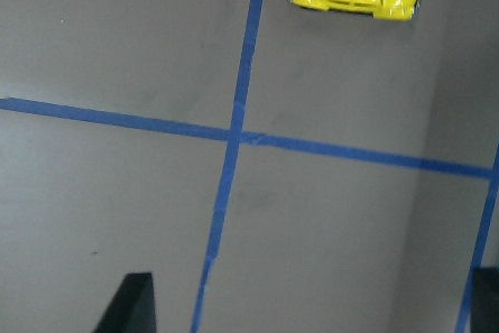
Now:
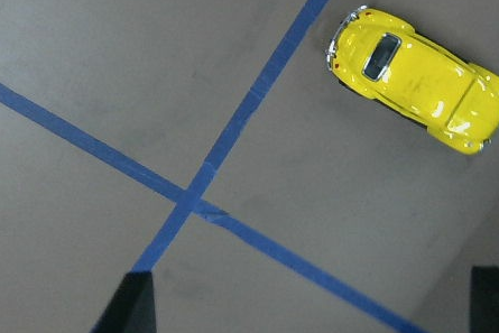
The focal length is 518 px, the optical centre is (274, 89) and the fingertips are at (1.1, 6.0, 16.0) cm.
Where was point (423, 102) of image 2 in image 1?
out of view
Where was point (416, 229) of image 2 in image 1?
[398, 89]
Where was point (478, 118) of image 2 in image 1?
out of view
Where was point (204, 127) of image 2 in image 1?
[224, 79]
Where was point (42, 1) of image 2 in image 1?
[79, 38]
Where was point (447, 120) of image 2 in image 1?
[381, 0]
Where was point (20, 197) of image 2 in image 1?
[117, 183]
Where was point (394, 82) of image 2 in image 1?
out of view
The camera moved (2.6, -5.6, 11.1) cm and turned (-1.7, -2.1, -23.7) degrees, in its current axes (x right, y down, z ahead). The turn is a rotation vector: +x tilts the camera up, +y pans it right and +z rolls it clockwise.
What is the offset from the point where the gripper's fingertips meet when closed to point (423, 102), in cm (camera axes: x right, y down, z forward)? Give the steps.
Same point in image 1: out of view, so can't triangulate
Depth ≈ 28.5 cm
Right of the camera = (x − centre x) × depth / focal length = (423 − 274) × 28.5 / 518 = 8.2 cm
Down from the camera = (y − centre y) × depth / focal length = (102 − 89) × 28.5 / 518 = 0.7 cm
From the fingertips = (right, down, depth) − fingertips = (8.2, 0.7, 28.5) − (1.1, 6.0, 16.0) = (7.1, -5.3, 12.5) cm
Between the fingers? no
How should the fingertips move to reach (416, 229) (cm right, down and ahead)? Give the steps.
Same point in image 1: (398, 89)
Lens distortion: small
Corrected for the turn = (398, 89) rotated by (1.7, 2.1, 23.7) degrees = (410, 128)
Disparity in y = 128 − 229 = -101 px
Pixels from centre = 128 − 89 = 39 px
Depth = (focal length × move down − pixels from centre × move ahead) / disparity = (518 × (-5.6) − 39 × 11.1) / (-101) = (-2900.8 − 432.9) / (-101) = -3333.7 / (-101) = 33.0 cm
Right of the camera = (x − centre x) × depth / focal length = (416 − 274) × 33.0 / 518 = 9.0 cm
Down from the camera = (y − centre y) × depth / focal length = (229 − 89) × 33.0 / 518 = 8.9 cm
From the fingertips = (right, down, depth) − fingertips = (9.0, 8.9, 33.0) − (1.1, 6.0, 16.0) = (7.9, 2.9, 17.0) cm
Between the fingers? no
